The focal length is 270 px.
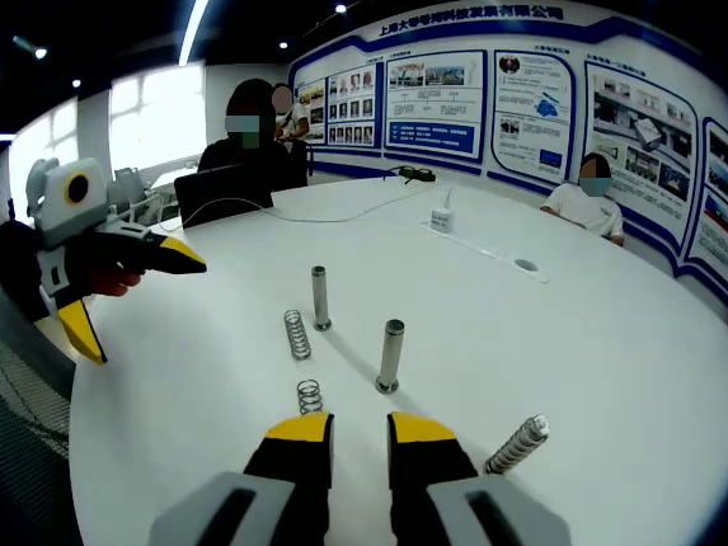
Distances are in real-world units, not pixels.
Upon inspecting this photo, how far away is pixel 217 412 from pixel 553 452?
0.24m

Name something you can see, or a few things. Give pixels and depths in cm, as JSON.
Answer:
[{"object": "spring", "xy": [517, 445], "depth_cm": 9.7}]

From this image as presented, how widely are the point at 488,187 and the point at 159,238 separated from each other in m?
2.35

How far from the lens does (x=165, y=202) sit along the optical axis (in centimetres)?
161.0

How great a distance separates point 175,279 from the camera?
0.30 metres

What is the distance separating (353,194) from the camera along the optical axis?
0.72 metres

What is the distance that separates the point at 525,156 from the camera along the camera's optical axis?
1.68m

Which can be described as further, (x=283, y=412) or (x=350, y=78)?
(x=350, y=78)

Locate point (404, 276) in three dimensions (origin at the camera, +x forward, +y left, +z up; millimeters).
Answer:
(325, -50, -4)

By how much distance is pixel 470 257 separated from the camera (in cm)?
38.4

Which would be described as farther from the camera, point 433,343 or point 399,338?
point 433,343

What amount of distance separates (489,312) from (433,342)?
8.4cm

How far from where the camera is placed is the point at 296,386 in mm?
177

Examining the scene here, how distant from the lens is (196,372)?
17.6cm

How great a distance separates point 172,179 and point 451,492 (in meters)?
2.48

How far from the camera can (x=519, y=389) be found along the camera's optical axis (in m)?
0.17

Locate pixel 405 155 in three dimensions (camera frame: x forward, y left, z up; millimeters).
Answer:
(2631, -444, 1254)

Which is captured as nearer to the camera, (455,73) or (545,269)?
(545,269)
